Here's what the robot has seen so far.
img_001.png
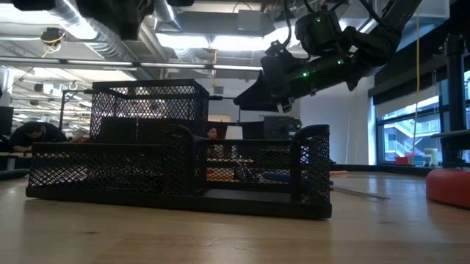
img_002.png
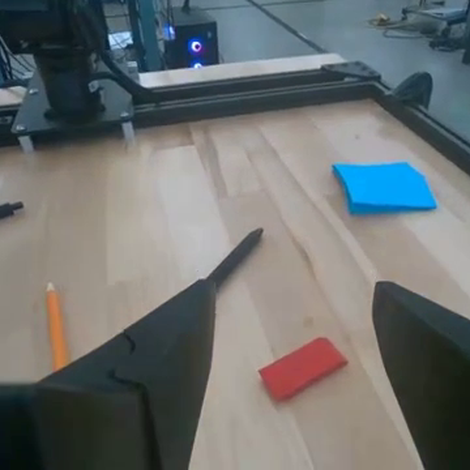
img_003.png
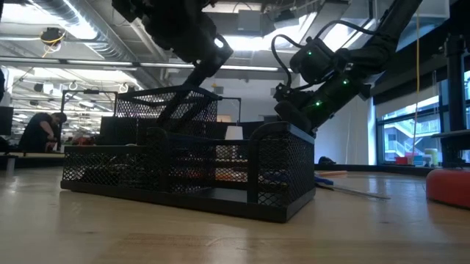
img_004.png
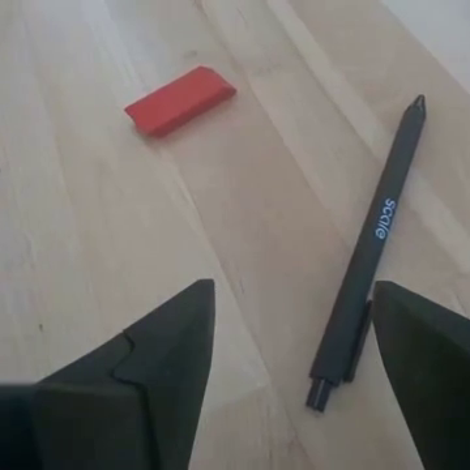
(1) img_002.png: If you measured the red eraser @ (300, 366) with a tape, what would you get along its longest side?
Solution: The longest measurement of the red eraser @ (300, 366) is around 0.05 m.
